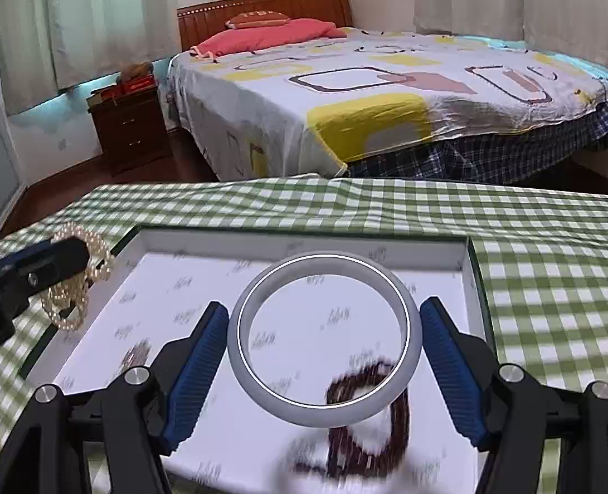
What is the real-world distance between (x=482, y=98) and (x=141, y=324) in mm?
695

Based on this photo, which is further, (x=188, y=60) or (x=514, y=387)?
(x=188, y=60)

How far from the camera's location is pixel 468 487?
13.8 cm

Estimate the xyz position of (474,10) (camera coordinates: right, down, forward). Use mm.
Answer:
(861, -1194, 1266)

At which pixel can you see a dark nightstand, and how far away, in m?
(130, 129), 1.805 m

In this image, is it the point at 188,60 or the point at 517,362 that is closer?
the point at 517,362

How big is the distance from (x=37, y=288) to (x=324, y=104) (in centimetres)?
47.0

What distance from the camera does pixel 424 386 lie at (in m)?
0.197

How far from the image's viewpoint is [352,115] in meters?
0.470

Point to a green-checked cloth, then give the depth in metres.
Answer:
(584, 296), 0.221 metres

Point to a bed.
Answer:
(389, 101)

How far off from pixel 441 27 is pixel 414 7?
263mm

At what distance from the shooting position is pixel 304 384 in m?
0.213

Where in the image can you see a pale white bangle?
(325, 338)

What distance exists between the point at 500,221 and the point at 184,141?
2215 mm

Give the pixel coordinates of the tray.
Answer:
(199, 285)

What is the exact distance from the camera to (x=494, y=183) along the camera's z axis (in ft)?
2.265

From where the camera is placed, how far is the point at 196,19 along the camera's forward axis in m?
1.871

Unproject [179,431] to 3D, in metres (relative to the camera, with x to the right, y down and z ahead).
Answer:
(-0.030, 0.045, 0.071)

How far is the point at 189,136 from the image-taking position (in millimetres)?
2206

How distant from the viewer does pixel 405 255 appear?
0.276 metres

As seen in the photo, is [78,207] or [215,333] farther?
[78,207]

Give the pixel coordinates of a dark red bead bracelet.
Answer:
(369,419)
